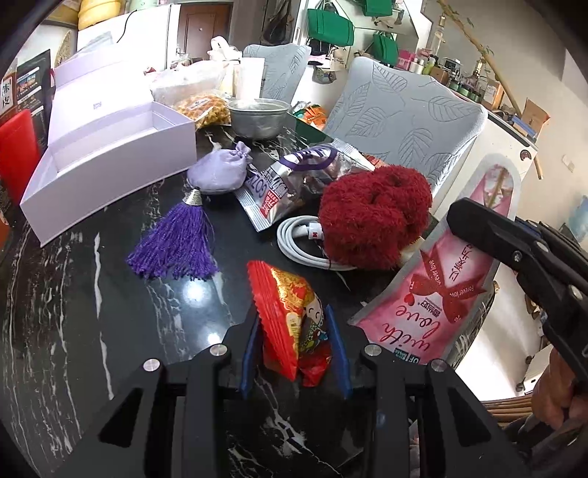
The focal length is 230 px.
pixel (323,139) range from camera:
0.355 metres
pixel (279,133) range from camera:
0.308 metres
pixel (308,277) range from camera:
0.160 metres
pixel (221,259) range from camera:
0.159 metres
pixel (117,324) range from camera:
0.109 metres
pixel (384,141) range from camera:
0.495 metres
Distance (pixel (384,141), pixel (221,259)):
0.524 metres
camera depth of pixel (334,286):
0.158 metres
